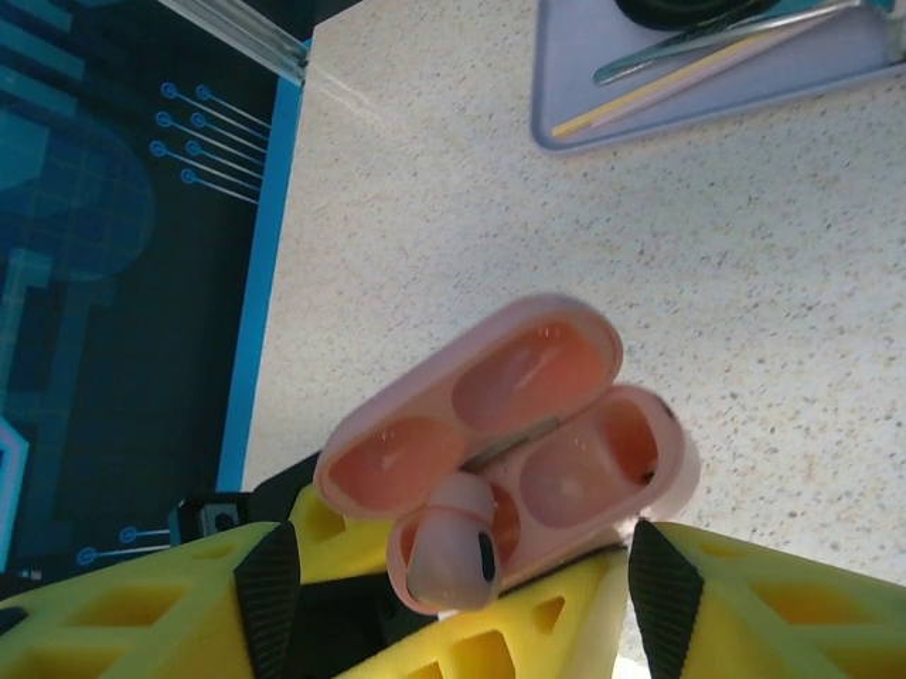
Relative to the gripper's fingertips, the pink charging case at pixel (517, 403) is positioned 0.9 centimeters to the right, 2.2 centimeters up and 1.2 centimeters forward.
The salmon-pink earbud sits 0.3 centimeters from the gripper's fingertips.
